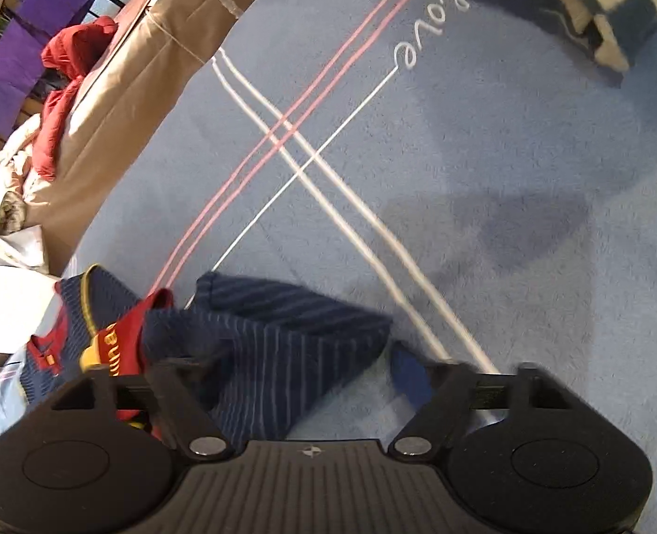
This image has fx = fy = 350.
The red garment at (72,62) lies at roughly 59.8 centimetres from the camera.
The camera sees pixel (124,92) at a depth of 68.6 centimetres.
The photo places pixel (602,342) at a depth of 9.9 centimetres.
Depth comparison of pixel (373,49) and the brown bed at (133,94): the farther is the brown bed at (133,94).
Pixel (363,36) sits 18.9 centimetres from the camera.
